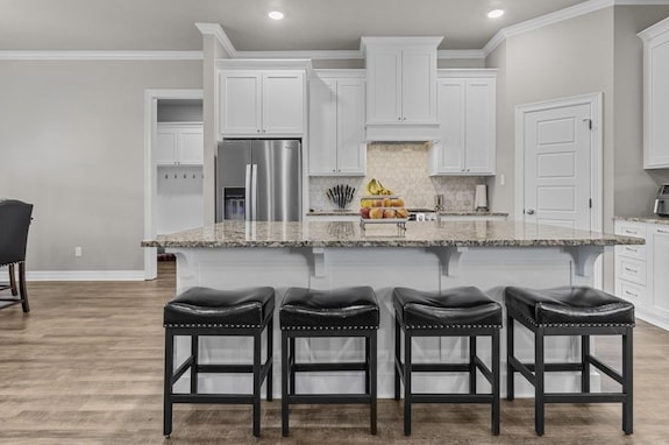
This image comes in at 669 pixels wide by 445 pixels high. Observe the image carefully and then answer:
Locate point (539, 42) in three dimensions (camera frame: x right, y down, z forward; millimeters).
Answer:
(2115, -1857, 4675)

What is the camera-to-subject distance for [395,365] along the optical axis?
2359mm

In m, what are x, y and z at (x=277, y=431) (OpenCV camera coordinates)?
(-0.25, 0.93, 2.03)

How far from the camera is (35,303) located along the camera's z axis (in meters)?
4.62

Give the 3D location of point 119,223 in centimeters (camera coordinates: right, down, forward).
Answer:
(-275, 1, 583)

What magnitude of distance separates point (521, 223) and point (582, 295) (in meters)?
0.99

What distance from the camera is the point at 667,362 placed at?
112 inches

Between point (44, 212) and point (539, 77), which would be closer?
point (539, 77)

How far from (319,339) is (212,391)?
2.00 ft

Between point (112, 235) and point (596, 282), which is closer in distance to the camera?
point (596, 282)

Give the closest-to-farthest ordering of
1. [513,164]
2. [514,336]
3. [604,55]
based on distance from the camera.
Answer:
[514,336], [604,55], [513,164]

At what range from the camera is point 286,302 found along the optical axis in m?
1.98

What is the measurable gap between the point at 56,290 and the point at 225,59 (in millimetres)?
3238

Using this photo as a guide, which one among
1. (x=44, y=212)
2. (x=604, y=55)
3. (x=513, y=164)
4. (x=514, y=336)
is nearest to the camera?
(x=514, y=336)

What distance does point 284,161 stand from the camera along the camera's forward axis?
189 inches

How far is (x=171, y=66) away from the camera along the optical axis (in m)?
5.75

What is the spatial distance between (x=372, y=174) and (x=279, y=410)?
3.77 m

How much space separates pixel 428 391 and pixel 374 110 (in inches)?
137

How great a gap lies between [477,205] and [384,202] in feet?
11.4

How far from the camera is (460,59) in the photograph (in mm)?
5583

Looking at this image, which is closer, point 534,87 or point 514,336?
point 514,336

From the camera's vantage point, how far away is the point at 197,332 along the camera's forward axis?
190cm

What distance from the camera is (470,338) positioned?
90.2 inches
